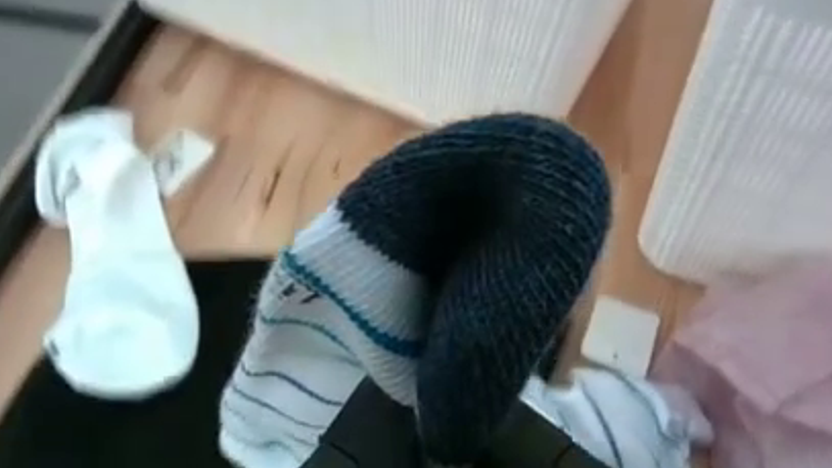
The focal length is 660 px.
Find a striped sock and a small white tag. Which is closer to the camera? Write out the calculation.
Striped sock: pixel (426, 283), depth ≈ 8.6 cm
Small white tag: pixel (620, 330), depth ≈ 36.0 cm
Depths: 8.6 < 36.0
Closer: striped sock
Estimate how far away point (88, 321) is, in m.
0.351
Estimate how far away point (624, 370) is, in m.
0.348
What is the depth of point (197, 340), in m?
0.363
